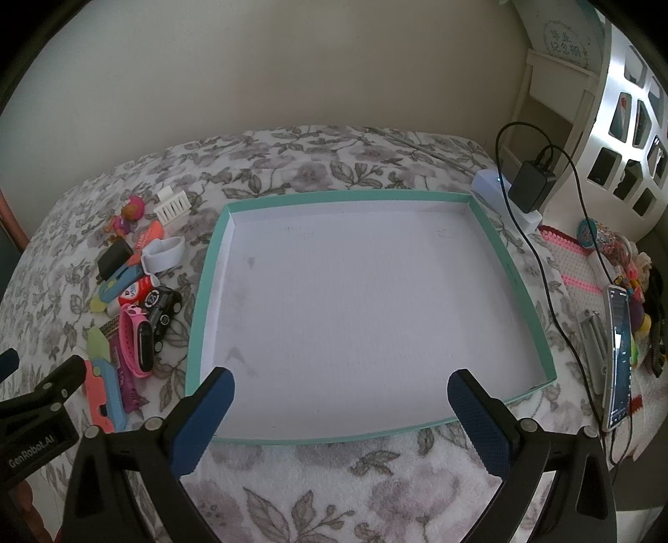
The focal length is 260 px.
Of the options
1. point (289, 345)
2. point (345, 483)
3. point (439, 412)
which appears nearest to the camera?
point (345, 483)

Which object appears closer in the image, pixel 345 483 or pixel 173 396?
pixel 345 483

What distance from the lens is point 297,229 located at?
26.7 centimetres

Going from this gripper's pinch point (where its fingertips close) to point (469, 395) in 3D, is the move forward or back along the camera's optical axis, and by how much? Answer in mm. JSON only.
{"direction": "back", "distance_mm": 48}

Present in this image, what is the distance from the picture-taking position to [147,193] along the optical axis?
0.331 m

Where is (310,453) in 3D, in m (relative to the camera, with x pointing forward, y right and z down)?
(0.158, -0.020, 0.115)

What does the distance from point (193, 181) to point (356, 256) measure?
0.979ft

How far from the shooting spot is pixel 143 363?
169mm

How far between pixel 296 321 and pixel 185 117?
57.3cm

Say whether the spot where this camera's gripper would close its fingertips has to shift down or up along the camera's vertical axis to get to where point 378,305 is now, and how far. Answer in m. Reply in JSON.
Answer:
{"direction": "up", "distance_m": 0.027}

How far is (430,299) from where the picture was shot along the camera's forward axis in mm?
224

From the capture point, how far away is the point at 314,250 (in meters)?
0.252

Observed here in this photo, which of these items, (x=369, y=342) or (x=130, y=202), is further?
(x=130, y=202)

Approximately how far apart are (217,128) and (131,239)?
0.345 metres

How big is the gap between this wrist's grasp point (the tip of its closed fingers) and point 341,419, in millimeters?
69

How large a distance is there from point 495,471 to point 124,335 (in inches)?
11.35

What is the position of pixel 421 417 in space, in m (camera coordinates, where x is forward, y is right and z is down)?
(0.171, 0.062, 0.092)

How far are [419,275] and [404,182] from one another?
159mm

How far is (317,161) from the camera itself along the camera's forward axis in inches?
13.60

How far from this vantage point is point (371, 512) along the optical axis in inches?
5.25

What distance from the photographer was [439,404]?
0.175 meters

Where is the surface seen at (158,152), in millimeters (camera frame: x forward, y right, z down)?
(431, -434, -340)

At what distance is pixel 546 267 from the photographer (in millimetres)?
254

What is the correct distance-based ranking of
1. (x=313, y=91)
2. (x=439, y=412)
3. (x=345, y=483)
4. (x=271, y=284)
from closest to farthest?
(x=345, y=483)
(x=439, y=412)
(x=271, y=284)
(x=313, y=91)

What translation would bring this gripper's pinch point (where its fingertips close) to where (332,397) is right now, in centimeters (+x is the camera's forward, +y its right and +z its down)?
(5.1, -0.6, 4.0)

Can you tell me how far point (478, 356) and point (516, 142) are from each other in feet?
1.765

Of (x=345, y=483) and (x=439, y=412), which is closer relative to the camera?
(x=345, y=483)
